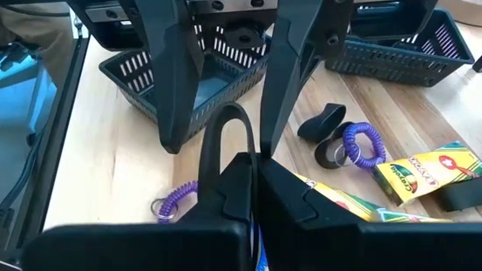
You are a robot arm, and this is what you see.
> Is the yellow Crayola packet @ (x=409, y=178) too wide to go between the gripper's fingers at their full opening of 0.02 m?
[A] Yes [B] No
[A] Yes
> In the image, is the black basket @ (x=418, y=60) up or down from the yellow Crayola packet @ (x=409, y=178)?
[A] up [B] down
[A] up
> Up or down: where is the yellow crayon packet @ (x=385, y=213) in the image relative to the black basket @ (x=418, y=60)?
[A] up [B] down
[B] down
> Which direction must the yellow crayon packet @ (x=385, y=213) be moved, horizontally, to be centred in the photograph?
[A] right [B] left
[B] left
